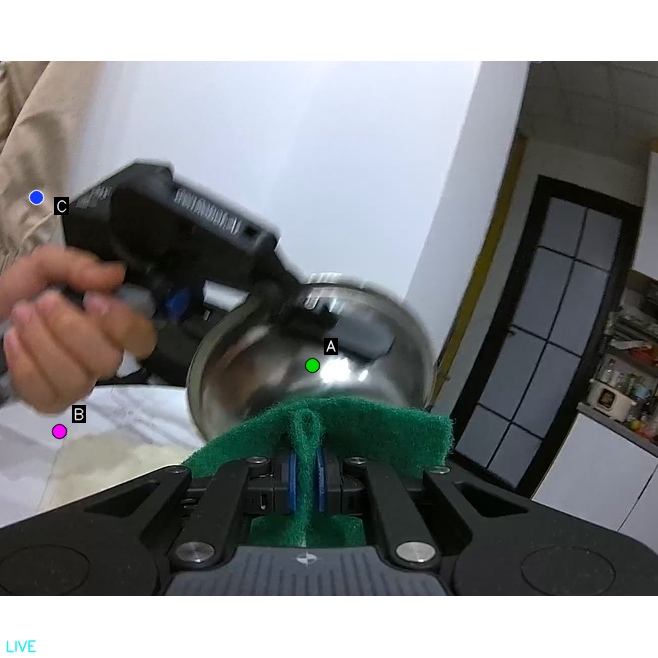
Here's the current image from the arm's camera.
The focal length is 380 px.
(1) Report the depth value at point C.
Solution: 15.6 inches
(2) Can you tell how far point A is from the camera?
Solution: 6.6 inches
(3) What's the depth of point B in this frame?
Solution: 9.2 inches
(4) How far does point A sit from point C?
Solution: 20.3 inches
